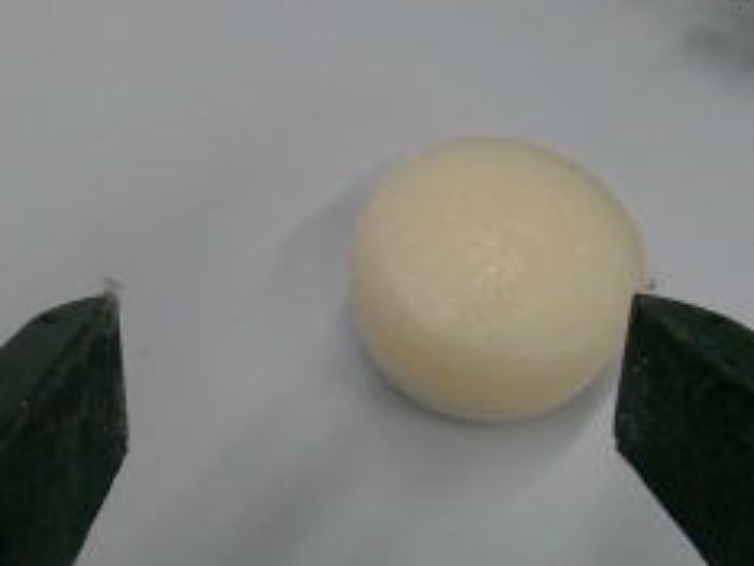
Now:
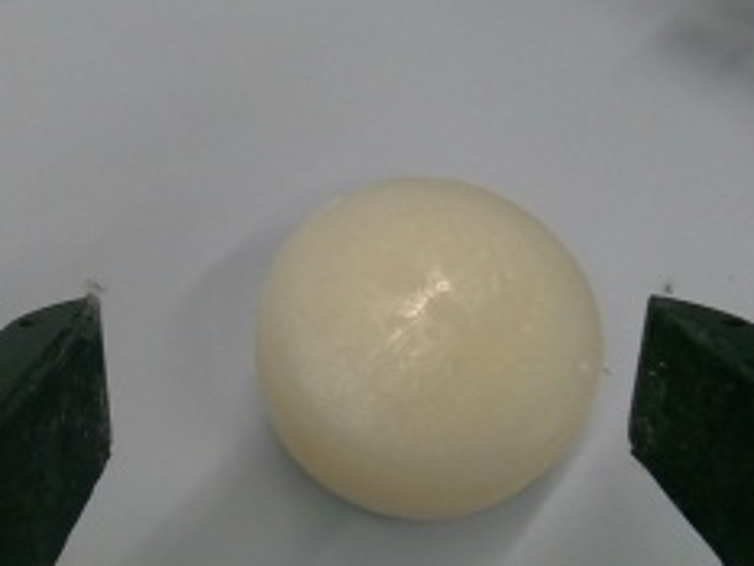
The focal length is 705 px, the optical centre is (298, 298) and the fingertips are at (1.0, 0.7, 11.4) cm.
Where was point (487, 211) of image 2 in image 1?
[544, 161]
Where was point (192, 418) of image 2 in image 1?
[282, 343]
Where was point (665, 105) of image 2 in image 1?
[690, 95]
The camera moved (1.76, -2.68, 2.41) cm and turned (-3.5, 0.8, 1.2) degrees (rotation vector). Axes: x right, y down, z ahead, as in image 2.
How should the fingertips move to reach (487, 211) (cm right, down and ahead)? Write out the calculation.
Match in image 1: (544, 161)
Lens distortion: small
Corrected for the turn = (544, 161) rotated by (3.5, -0.8, -1.2) degrees = (533, 111)
Disparity in y = 111 - 211 = -100 px
Pixels from centre = 111 - 298 = -187 px
Depth = (focal length * move down - pixels from centre * move ahead) / disparity = (705 * (-2.68) - (-187) * 2.41) / (-100) = (-1889.4 - (-450.67)) / (-100) = -1438.73 / (-100) = 14.4 cm
Right of the camera = (x - centre x) * depth / focal length = (487 - 298) * 14.4 / 705 = 3.9 cm
Down from the camera = (y - centre y) * depth / focal length = (211 - 298) * 14.4 / 705 = -1.8 cm
From the fingertips = (right, down, depth) - fingertips = (3.9, -1.8, 14.4) - (1.0, 0.7, 11.4) = (2.9, -2.5, 3.0) cm
Between the fingers? no
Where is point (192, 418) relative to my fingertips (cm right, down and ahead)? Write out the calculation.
Match in image 1: (282, 343)
Lens distortion: small
Corrected for the turn = (282, 343) rotated by (3.5, -0.8, -1.2) degrees = (273, 300)
Disparity in y = 300 - 418 = -118 px
Pixels from centre = 300 - 298 = 2 px
Depth = (focal length * move down - pixels from centre * move ahead) / disparity = (705 * (-2.68) - 2 * 2.41) / (-118) = (-1889.4 - 4.82) / (-118) = -1894.22 / (-118) = 16.1 cm
Right of the camera = (x - centre x) * depth / focal length = (192 - 298) * 16.1 / 705 = -2.4 cm
Down from the camera = (y - centre y) * depth / focal length = (418 - 298) * 16.1 / 705 = 2.7 cm
From the fingertips = (right, down, depth) - fingertips = (-2.4, 2.7, 16.1) - (1.0, 0.7, 11.4) = (-3.4, 2.0, 4.7) cm
Between the fingers? no
